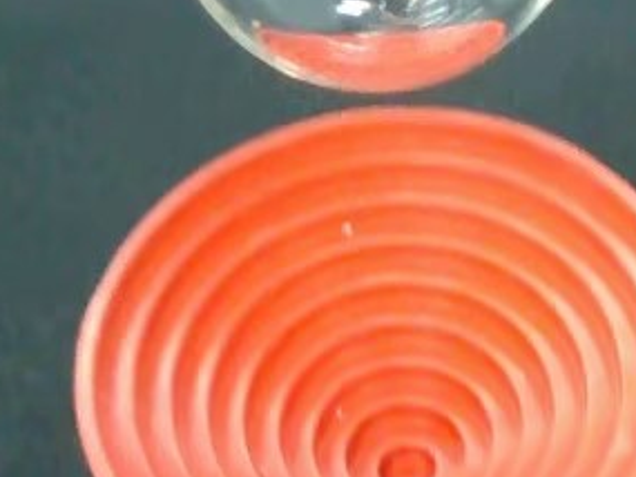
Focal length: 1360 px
closer: the point at [25, 27] or the point at [576, 322]: point at [576, 322]
camera depth of the point at [32, 235] (mm): 299
farther from camera (the point at [373, 212] vs the point at [76, 250]): point at [76, 250]
the point at [101, 56] distance from viewpoint (mm): 335
sensor-to-point at [487, 108] distance (mm): 310
Euclidean the point at [576, 322]–the point at [76, 250] (mm): 119
